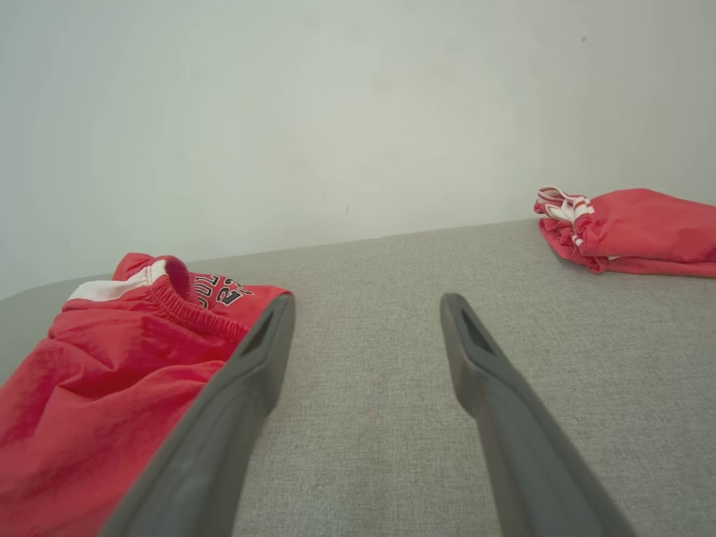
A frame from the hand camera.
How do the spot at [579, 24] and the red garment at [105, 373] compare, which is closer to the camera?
The red garment at [105, 373].

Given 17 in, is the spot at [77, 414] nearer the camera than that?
Yes.

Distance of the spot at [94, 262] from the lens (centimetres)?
79.3 cm.

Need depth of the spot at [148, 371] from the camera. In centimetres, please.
23.3 cm.

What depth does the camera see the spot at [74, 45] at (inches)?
24.6 in.

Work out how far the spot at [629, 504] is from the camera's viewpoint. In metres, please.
0.152 m.

